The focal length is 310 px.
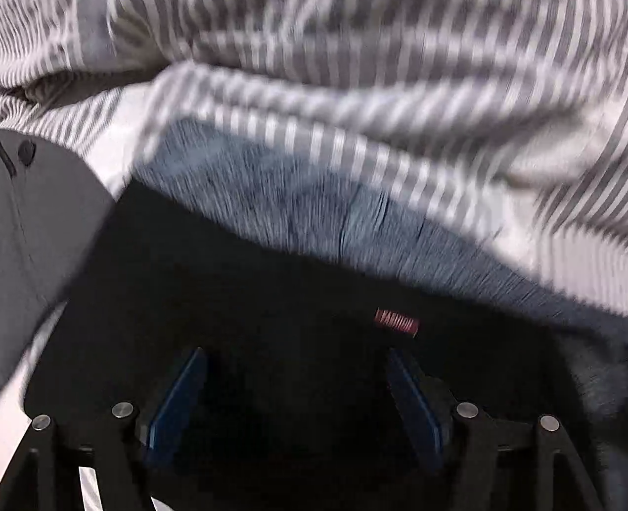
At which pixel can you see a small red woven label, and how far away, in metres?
(397, 322), 0.142 metres

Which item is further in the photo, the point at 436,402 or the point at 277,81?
the point at 277,81

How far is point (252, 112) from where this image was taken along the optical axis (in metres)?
0.204

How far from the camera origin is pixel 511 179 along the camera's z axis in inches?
7.50

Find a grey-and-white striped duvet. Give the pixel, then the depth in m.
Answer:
(391, 54), 0.161 m

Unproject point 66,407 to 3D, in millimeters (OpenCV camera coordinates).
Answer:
(-128, 78, 104)

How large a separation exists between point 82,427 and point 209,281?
9.2cm

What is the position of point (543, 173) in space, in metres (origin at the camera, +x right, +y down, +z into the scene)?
(0.176, -0.064, 0.178)

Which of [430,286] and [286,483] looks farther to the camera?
[430,286]

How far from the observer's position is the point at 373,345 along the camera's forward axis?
0.449 ft

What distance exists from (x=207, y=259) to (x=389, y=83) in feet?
0.520

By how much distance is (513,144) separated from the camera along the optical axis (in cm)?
17.6

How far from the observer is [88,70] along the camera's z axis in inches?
7.64

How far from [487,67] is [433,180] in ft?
0.298

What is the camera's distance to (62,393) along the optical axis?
0.107 m

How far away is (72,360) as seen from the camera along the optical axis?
0.116 metres

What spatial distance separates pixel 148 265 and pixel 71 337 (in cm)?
6.1

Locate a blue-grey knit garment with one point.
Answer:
(292,197)

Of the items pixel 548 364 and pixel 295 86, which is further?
pixel 295 86

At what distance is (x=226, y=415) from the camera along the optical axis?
0.388ft
